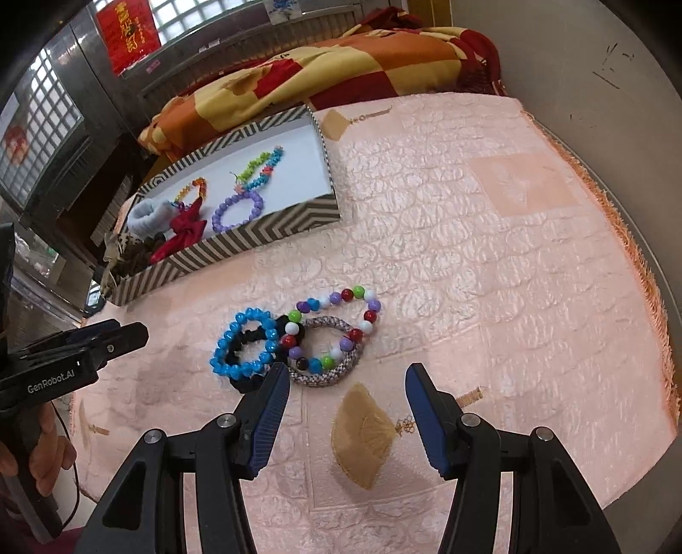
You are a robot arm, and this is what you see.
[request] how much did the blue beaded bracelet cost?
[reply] Can't tell the price from the photo.
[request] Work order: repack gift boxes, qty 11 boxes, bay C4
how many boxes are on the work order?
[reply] 11 boxes
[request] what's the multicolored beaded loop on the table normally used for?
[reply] worn as jewelry
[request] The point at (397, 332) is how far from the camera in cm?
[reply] 18.3 cm
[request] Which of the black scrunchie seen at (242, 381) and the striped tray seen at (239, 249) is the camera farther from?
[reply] the striped tray
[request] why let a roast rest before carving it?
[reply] Resting helps the meat hold onto its juices when it's cut.
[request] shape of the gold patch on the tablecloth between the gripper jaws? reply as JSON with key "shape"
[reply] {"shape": "fan"}
